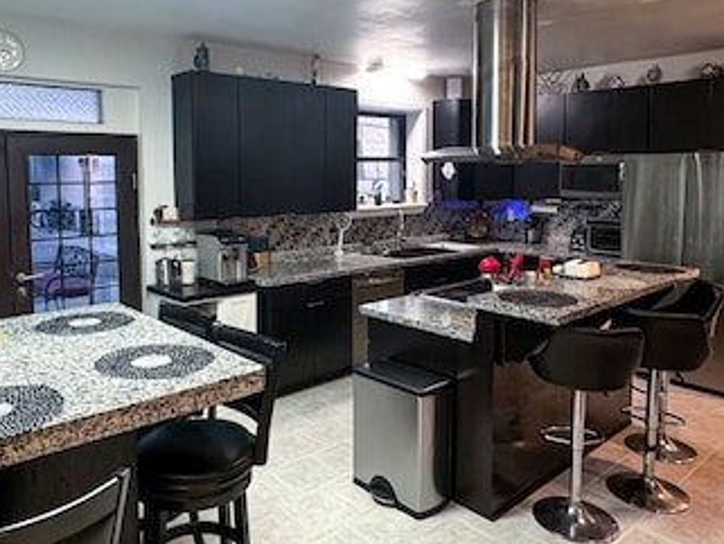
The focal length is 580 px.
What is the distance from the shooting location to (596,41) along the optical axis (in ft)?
15.2

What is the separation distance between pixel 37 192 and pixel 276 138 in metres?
1.80

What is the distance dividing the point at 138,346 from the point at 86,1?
229 cm

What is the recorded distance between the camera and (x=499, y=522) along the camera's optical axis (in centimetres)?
292

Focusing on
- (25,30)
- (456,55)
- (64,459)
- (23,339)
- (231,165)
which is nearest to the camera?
(64,459)

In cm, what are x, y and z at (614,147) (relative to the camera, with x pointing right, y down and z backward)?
(220, -114, -535)

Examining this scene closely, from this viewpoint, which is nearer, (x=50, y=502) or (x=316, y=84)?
(x=50, y=502)

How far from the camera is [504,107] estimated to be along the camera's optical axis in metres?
3.59

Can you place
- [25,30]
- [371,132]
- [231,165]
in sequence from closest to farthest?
1. [25,30]
2. [231,165]
3. [371,132]

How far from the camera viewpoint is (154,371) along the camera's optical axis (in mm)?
1686

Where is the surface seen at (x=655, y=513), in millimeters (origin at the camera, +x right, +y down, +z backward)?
(1362, 1123, -3056)

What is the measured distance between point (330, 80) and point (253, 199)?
158cm

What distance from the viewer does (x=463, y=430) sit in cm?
295

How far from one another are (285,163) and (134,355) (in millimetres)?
2983

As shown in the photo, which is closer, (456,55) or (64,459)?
(64,459)

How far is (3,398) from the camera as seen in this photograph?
1.48 metres

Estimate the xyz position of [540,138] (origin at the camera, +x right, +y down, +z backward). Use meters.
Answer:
(1.69, -1.34, -5.78)

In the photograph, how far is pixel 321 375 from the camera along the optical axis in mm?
4601

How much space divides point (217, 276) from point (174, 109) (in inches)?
50.5

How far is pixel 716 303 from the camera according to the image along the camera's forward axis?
334 cm

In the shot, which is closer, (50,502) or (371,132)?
(50,502)

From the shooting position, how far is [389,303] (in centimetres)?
319

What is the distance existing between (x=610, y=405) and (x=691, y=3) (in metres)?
2.48
